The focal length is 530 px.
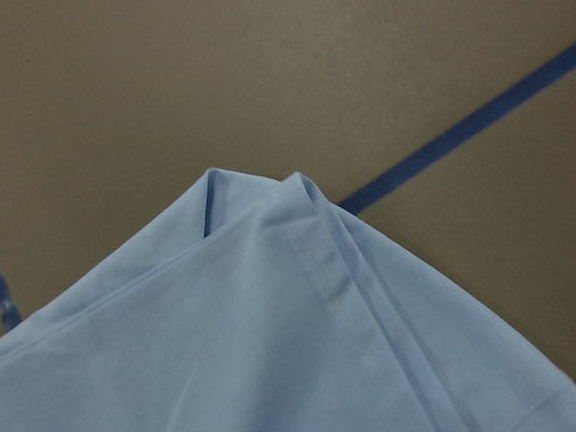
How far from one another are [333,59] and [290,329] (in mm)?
139

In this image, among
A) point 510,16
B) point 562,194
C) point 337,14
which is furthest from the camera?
point 337,14

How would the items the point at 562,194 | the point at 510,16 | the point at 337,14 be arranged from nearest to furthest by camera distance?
the point at 562,194 < the point at 510,16 < the point at 337,14

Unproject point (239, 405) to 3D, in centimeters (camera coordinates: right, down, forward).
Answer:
(-2.3, 8.9, 25.2)

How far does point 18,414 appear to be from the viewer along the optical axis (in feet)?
0.91

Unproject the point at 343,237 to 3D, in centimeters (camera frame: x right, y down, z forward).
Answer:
(2.7, 1.0, 25.6)

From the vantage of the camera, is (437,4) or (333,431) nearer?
(333,431)

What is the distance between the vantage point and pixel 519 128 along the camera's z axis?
0.814ft

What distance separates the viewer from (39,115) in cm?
31.6

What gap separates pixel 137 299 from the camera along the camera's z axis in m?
0.28

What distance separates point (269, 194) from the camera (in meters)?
0.27

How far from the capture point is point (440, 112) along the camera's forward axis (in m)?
0.26

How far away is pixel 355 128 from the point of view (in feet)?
0.86

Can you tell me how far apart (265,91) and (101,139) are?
98mm

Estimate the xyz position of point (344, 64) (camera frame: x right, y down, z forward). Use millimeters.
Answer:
(29, -78, 273)

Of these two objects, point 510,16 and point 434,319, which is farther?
point 510,16

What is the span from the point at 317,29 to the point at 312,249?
4.66 inches

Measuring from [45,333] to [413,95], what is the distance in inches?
8.94

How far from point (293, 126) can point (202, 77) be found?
0.06 m

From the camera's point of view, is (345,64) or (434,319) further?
(345,64)

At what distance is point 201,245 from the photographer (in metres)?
0.27

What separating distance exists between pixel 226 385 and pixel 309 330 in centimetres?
4.8

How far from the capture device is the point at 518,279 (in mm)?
235
